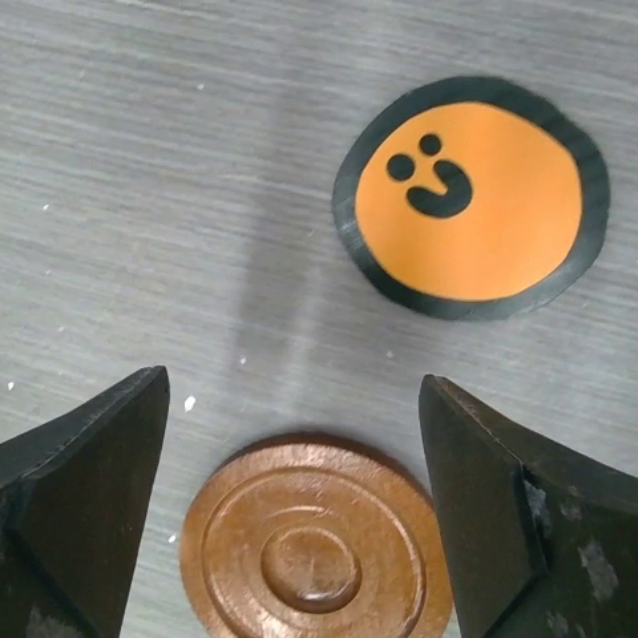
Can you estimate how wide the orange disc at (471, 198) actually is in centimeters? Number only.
8
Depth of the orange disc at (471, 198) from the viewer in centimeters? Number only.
20
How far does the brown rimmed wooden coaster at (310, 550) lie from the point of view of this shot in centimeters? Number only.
23
